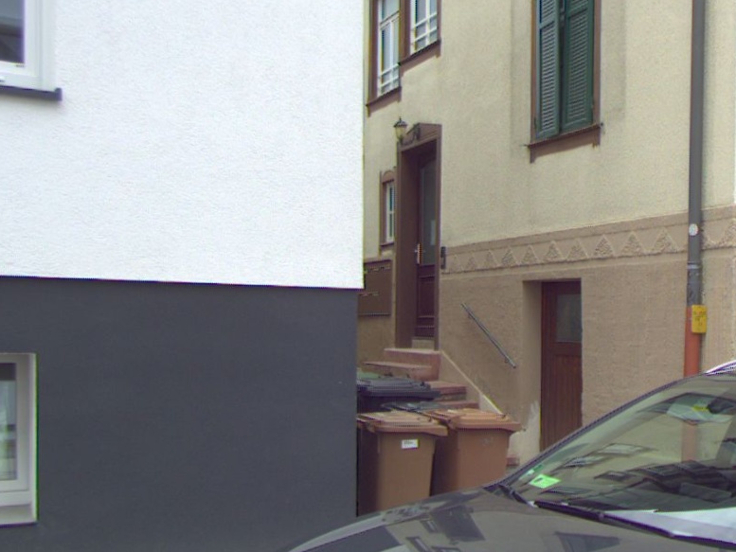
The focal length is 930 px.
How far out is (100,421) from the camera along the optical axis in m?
4.74

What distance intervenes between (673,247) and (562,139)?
6.52 feet

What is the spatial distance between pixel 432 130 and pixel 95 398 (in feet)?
24.2

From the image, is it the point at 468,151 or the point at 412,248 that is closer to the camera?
the point at 468,151

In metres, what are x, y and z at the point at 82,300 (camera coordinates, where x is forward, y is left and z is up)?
(4.74, 1.36, -0.12)

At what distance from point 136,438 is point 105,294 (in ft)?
2.31

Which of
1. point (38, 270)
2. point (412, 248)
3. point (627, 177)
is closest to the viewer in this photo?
point (38, 270)

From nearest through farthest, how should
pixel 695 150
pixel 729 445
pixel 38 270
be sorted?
pixel 729 445
pixel 38 270
pixel 695 150

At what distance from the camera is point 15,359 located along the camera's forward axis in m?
4.92

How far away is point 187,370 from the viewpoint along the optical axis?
4945 mm

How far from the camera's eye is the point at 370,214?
1289cm

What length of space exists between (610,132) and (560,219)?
101 centimetres

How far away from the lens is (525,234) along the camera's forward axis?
922cm

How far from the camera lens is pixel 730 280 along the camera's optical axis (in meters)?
6.68

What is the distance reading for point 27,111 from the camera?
185 inches

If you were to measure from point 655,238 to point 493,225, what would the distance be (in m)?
2.65

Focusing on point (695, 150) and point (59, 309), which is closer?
point (59, 309)

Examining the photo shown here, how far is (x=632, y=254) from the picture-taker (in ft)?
25.3

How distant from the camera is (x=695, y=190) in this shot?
6.97 m

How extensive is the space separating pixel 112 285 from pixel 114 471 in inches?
35.0

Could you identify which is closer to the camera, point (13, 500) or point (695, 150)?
point (13, 500)

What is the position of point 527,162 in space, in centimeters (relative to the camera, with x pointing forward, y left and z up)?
(929, -160, 110)

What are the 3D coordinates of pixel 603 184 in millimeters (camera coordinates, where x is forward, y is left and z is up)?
(8075, -2080, 782)
